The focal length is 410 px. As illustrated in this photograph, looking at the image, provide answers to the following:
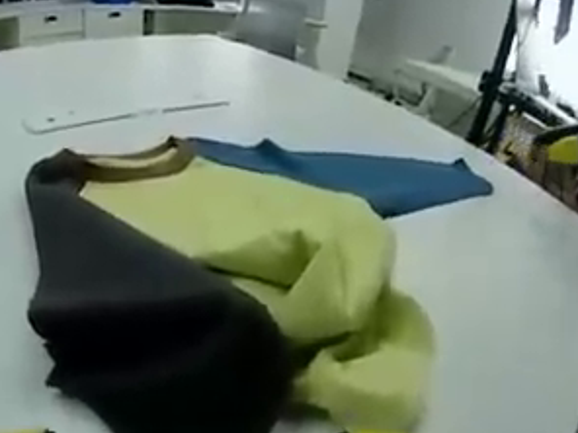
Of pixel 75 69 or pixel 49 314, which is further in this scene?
pixel 75 69

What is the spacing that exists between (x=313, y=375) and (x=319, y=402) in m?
0.014

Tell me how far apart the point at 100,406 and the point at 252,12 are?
10.019ft

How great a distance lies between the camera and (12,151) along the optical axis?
13.80 inches

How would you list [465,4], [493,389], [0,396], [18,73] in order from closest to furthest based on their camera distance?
1. [0,396]
2. [493,389]
3. [18,73]
4. [465,4]

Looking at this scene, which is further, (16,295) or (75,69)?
(75,69)

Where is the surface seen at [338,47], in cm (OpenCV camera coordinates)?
(63.2, -188.9, 436.5)

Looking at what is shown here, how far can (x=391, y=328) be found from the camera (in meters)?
0.241

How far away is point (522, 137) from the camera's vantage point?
1.913 meters

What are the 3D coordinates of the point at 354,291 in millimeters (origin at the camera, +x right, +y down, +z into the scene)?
(35, 38, 210)

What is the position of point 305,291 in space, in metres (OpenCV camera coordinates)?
(0.008, 0.036, 0.197)

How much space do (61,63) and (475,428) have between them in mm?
846

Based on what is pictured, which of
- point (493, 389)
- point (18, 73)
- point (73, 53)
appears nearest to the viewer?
point (493, 389)

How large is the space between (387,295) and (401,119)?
606 millimetres

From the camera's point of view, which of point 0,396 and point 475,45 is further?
point 475,45

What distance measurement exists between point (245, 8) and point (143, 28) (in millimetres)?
767

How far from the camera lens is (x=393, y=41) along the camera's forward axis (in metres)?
4.738

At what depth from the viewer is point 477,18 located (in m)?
4.019

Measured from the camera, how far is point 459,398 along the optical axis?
0.228 m

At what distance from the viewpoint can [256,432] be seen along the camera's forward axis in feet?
0.535

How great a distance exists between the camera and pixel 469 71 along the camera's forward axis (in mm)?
4270

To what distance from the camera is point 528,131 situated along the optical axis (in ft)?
6.189

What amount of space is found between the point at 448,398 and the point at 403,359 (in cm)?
4.7
